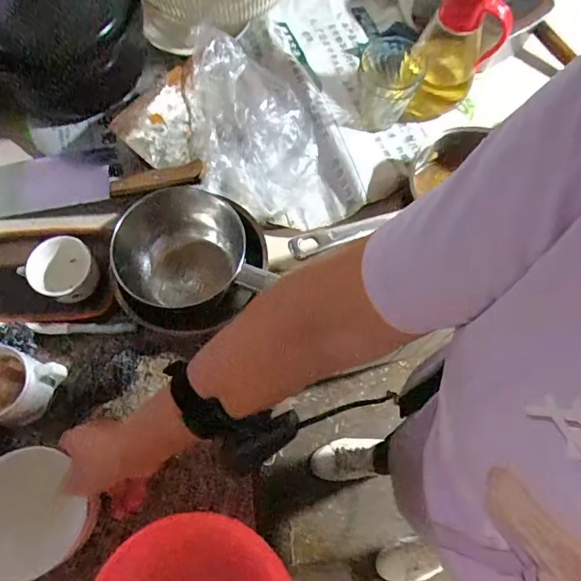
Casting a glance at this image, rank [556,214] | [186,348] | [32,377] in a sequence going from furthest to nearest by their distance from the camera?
1. [186,348]
2. [32,377]
3. [556,214]

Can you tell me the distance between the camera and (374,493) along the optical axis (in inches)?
46.08

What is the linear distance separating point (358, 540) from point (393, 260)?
3.568ft

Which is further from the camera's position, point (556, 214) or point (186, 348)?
point (186, 348)

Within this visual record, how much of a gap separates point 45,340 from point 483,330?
1.652 feet

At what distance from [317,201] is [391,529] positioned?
0.88 m

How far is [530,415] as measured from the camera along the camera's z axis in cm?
21.5

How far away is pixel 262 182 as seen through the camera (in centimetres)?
61.6

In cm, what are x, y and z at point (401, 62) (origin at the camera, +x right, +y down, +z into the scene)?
(14.5, -29.8, 63.9)

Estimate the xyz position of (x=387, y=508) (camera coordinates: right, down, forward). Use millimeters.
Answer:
(231, 518, 1159)

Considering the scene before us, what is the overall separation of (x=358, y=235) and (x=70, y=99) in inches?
16.96

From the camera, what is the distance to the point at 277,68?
25.87 inches

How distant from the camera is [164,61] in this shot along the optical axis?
2.276 feet

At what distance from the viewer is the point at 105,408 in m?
0.54

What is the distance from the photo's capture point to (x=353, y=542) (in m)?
1.15

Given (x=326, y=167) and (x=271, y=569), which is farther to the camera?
(x=326, y=167)

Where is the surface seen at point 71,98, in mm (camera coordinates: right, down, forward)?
(-291, -255, 648)

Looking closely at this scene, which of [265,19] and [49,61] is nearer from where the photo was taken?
[49,61]

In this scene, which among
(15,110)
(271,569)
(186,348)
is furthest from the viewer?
(15,110)

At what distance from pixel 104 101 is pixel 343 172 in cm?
33.5

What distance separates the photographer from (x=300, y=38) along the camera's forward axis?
75.0 centimetres

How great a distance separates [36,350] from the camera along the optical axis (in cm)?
55.6

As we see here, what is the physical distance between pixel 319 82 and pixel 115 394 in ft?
1.62
